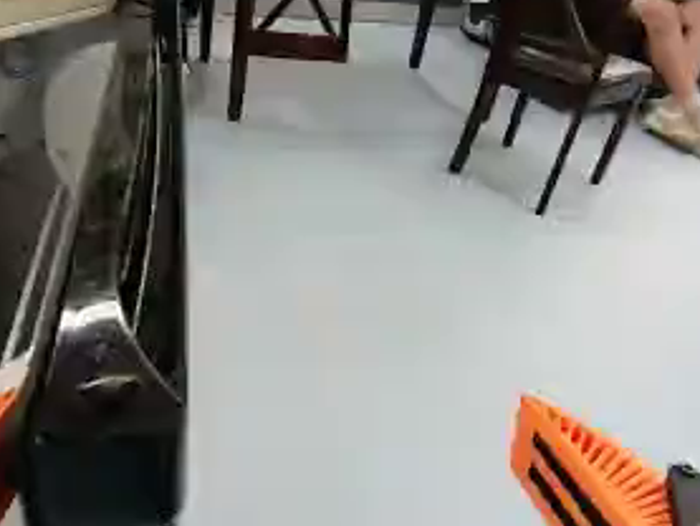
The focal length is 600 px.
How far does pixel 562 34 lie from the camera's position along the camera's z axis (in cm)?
196.7

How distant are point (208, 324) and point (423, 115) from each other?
66.20 inches

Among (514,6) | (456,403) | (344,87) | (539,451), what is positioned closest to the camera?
(539,451)

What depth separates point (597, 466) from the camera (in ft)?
0.49

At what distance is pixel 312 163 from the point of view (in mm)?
2111

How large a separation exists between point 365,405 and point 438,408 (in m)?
0.15

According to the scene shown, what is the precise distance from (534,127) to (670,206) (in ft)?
2.23

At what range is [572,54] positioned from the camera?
192.6 centimetres

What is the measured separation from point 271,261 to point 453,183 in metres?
0.87

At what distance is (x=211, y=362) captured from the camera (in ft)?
4.09

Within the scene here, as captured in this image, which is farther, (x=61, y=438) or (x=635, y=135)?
(x=635, y=135)

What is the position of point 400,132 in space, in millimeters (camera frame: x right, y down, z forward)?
(194, -520, 2475)

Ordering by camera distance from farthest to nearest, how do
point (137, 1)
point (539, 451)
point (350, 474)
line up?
point (350, 474) > point (137, 1) > point (539, 451)

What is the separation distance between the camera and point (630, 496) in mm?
139

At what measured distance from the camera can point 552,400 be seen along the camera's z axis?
53.52 inches

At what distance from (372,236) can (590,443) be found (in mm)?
1635

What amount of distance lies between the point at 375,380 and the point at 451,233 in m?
0.72

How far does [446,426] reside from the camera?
123.4cm

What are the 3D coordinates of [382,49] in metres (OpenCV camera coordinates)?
(0.173, -1.203, 3.468)

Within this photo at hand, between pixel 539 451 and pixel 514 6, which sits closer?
pixel 539 451

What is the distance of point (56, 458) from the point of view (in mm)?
128

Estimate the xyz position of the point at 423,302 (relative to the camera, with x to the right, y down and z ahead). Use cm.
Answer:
(18.0, 10.3, 156.3)

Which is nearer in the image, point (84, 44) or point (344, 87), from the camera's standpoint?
point (84, 44)
